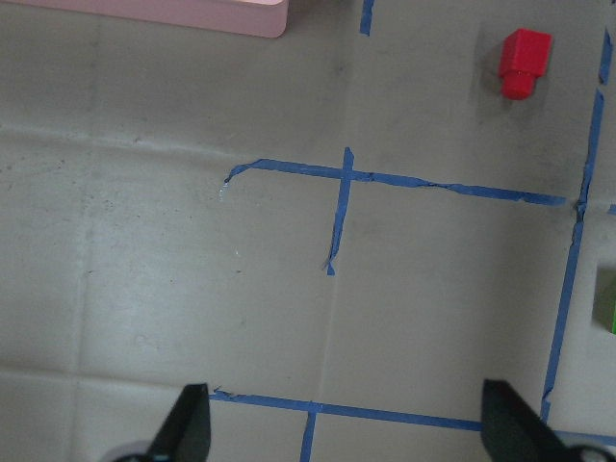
please estimate depth for point (208, 171)
I need it in cm. Answer: ~44.1 centimetres
Guess how far point (11, 48) is from the lens. I need it in cm. Answer: ~43.0 centimetres
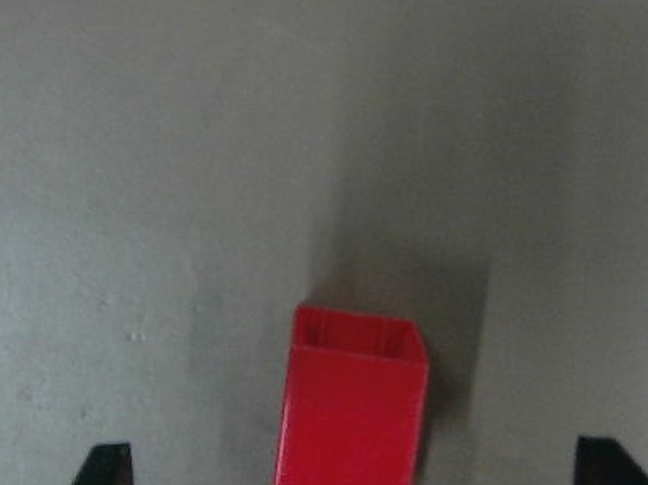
please estimate depth for point (361, 128)
I need it in cm. Answer: ~19.0 centimetres
Guess how far point (371, 112) is from the lens. I need it in cm. Answer: ~18.9 centimetres
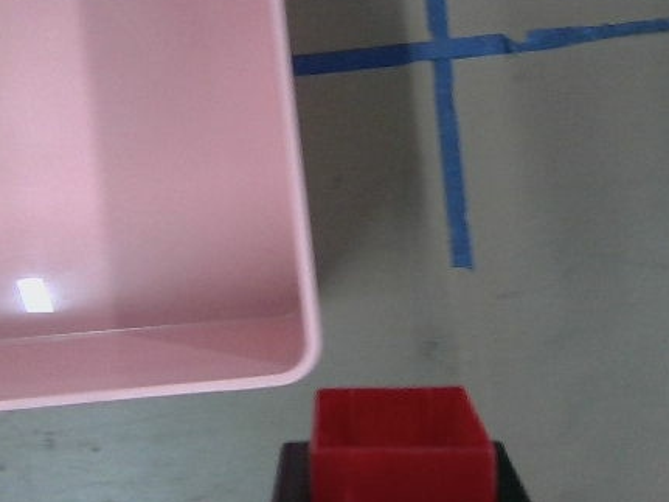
please estimate depth for point (528, 294)
I need it in cm. Answer: ~34.3 centimetres
Guess how far point (328, 412) is from the lens. I need it in cm. Answer: ~13.8 centimetres
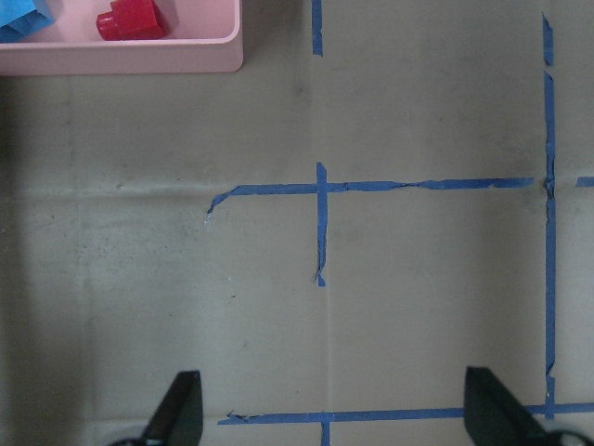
please estimate depth for point (445, 268)
I need it in cm. Answer: ~45.1 centimetres
Guess how far point (164, 317) is from the lens. I need it in cm. Answer: ~45.0 centimetres
